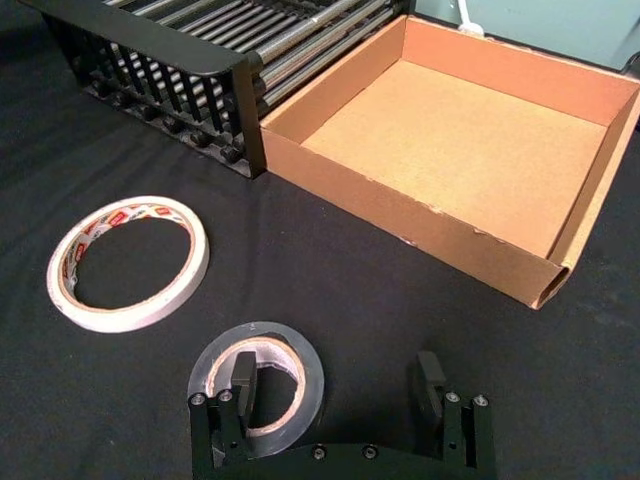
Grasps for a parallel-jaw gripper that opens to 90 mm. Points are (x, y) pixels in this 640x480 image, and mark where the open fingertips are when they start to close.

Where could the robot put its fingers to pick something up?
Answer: [[40, 317], [95, 284]]

